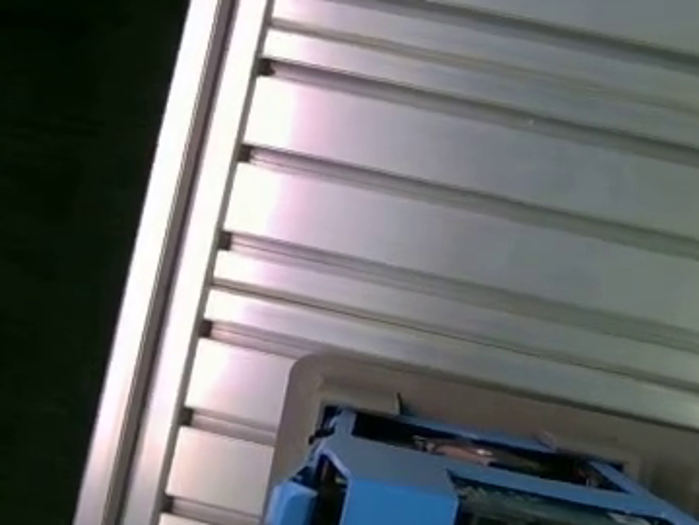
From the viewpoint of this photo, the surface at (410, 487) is 17.9 cm away.
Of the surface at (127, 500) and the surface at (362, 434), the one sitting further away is the surface at (127, 500).
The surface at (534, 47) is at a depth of 34.1 cm.
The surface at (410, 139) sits 34.1 cm from the camera.
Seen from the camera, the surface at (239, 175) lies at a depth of 34.4 cm.
